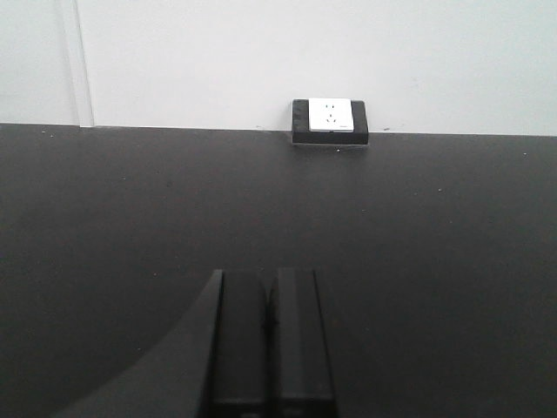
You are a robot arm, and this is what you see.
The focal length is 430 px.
nearer to lens (the spot at pixel [473, 295] / the spot at pixel [172, 26]):
the spot at pixel [473, 295]
the spot at pixel [385, 320] distance to camera:
37.1 cm
sensor-to-spot at pixel [314, 83] distance:
85.5 cm
